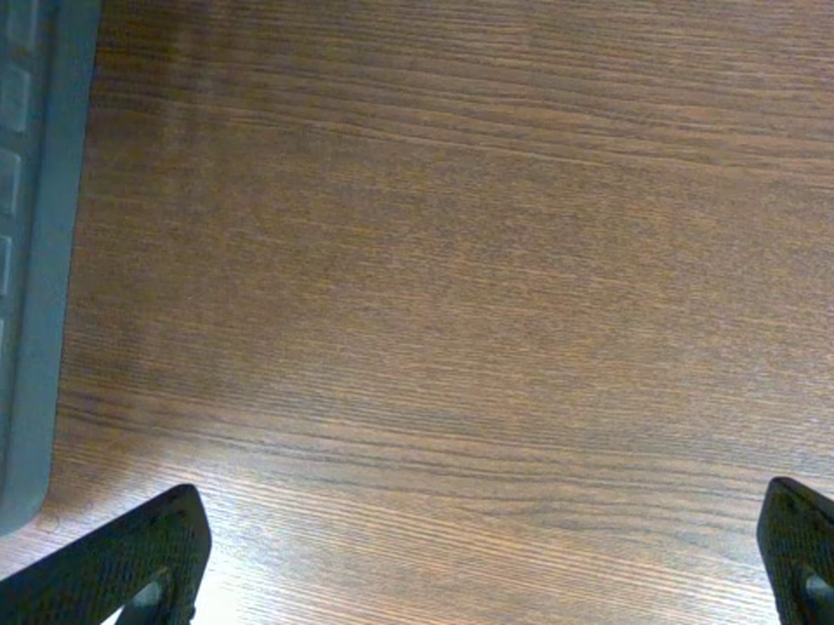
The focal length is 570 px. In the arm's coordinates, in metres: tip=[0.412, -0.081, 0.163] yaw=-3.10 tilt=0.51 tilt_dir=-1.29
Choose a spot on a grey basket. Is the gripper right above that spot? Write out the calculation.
Grey basket: pixel (13, 46)
Going straight down, the gripper lands at: (534, 400)
Offset right in the picture ≈ -0.223 m
Offset up in the picture ≈ 0.152 m
Picture right, in the arm's axes = (cos(yaw), sin(yaw)) = (cos(-3.10), sin(-3.10)) = (-0.999, -0.042)
Picture up, in the arm's axes = (-sin(yaw), cos(yaw)) = (0.042, -0.999)
Move = offset right × picture right + offset up × picture up = -0.223 × (-0.999, -0.042) + 0.152 × (0.042, -0.999) = (0.229, -0.142) m
Goal = tip + move = (0.412, -0.081) + (0.229, -0.142) = (0.641, -0.223) m
Length of the move = √(0.229² + (-0.142)²) = 0.269 m
Lined up (within 0.02 m)? 0.269 ≥ 0.02, so no
